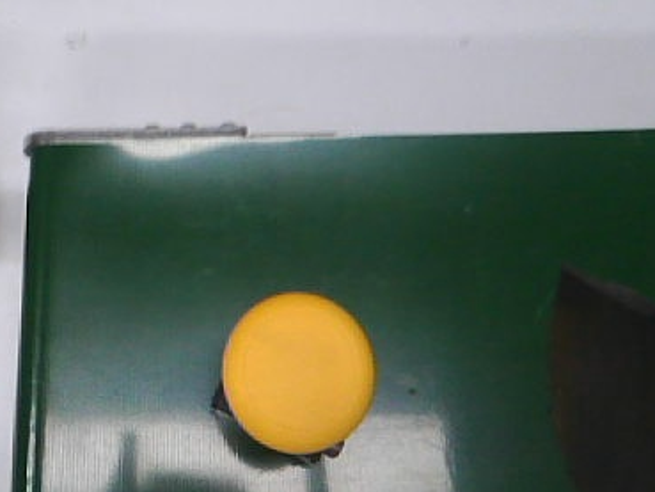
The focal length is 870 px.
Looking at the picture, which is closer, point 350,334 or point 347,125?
point 350,334

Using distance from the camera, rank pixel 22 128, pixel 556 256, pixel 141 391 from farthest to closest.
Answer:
1. pixel 22 128
2. pixel 556 256
3. pixel 141 391

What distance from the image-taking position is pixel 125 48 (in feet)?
1.268

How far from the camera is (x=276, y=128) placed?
15.23 inches

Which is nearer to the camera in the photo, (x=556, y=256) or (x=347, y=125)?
(x=556, y=256)

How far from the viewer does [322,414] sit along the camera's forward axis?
233mm

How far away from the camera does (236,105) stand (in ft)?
1.270

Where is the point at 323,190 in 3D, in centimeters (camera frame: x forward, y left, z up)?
(30.9, 0.1, 1.9)

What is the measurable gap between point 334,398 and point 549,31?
0.249m

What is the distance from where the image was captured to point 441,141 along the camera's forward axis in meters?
0.317

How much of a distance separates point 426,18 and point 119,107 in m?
0.150

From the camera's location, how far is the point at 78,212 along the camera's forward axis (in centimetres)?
29.6

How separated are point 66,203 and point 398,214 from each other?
0.381ft

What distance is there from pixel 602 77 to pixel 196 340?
0.233 m

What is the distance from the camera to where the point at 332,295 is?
0.989ft

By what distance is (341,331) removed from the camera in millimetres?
239

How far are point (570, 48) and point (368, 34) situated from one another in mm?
94

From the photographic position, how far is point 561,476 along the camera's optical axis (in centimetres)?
29.5

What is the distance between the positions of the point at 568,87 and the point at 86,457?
26.5 cm

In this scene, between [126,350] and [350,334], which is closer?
[350,334]

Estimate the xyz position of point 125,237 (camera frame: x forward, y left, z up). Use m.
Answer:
(0.297, 0.070, 0.003)

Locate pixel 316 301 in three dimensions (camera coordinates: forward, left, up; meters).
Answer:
(0.243, 0.003, -0.015)

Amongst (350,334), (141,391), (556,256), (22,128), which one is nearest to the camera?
(350,334)
